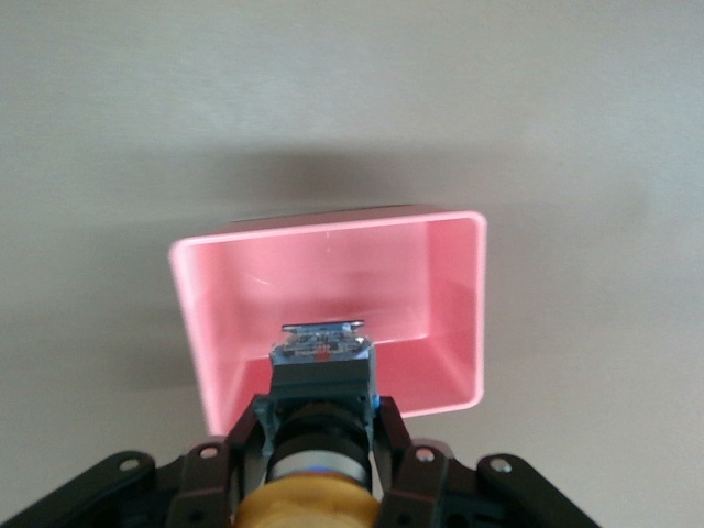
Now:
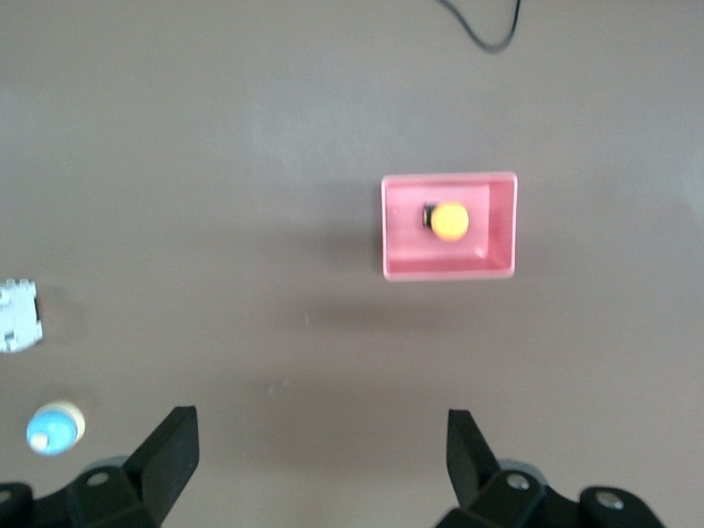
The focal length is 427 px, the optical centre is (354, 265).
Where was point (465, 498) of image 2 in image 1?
on the gripper
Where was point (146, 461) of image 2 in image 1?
on the gripper
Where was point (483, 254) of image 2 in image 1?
[424, 342]
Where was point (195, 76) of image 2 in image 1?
out of view
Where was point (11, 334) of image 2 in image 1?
out of view
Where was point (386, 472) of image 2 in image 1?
out of view
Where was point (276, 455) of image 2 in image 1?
out of view
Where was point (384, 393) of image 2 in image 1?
out of view
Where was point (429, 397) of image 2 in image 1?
out of view
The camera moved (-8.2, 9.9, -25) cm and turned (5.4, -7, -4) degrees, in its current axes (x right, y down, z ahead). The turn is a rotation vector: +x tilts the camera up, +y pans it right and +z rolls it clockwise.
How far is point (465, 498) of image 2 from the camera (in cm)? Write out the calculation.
Same point in image 1: it moves with the camera, so can't triangulate
Depth ≈ 12.2 cm
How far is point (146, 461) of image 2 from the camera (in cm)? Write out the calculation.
Same point in image 1: it moves with the camera, so can't triangulate
Depth ≈ 11.5 cm
